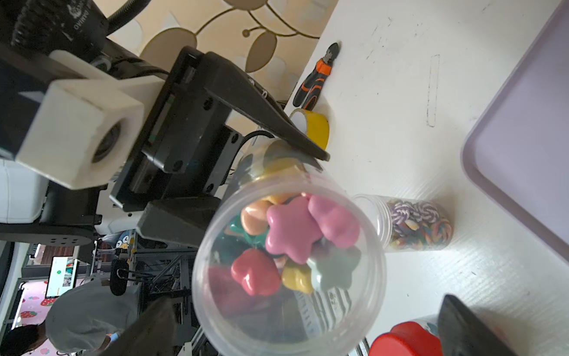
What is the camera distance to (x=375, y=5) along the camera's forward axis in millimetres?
455

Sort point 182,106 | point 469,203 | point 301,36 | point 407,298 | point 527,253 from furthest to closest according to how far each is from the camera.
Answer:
point 301,36 > point 407,298 > point 469,203 > point 527,253 > point 182,106

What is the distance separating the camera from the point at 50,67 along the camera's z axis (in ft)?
0.33

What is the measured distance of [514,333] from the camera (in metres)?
0.27

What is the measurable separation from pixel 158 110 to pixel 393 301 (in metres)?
0.36

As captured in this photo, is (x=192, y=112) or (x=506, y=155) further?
(x=506, y=155)

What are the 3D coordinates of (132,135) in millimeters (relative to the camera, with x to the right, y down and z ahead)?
(-60, -17, 118)

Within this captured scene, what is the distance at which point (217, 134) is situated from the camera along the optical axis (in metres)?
0.20

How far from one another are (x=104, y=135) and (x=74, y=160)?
0.45 inches

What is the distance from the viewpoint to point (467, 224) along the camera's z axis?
312 millimetres

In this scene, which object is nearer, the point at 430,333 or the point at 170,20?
the point at 430,333

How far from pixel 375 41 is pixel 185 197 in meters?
0.39

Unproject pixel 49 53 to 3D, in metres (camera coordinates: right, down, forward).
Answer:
(-0.095, -0.047, 0.119)

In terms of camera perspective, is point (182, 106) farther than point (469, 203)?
No

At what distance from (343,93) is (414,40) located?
6.03 inches

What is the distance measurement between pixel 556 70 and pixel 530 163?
8.2 cm

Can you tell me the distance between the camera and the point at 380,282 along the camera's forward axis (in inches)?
3.92

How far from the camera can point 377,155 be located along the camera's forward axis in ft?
1.41

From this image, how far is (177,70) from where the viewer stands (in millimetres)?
172

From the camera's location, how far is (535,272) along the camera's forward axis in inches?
10.17

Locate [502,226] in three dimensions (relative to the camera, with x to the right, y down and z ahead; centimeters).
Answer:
(21.6, 4.3, 28.2)

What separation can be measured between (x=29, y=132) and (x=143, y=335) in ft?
0.23

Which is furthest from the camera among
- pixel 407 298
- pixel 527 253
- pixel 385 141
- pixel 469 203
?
pixel 385 141
